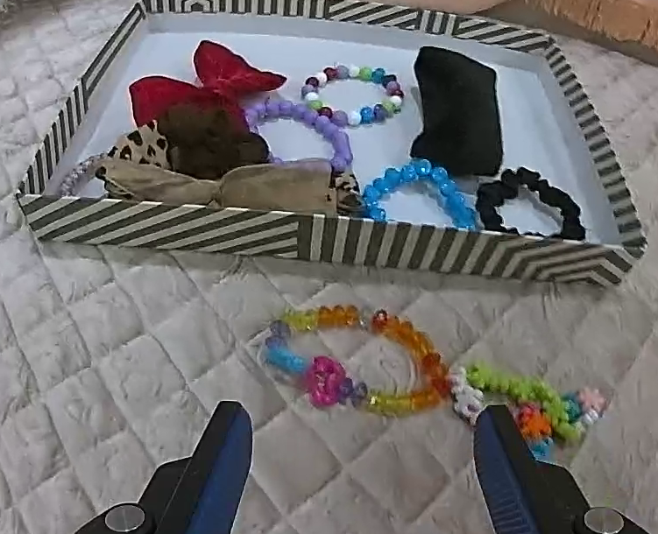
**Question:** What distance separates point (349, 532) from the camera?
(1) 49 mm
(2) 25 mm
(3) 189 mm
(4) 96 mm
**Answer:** 3

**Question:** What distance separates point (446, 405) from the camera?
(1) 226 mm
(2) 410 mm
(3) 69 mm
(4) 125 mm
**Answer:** 1

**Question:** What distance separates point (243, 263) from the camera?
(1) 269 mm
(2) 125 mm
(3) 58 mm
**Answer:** 1

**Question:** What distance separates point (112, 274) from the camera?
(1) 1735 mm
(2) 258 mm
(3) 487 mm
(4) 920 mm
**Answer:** 2

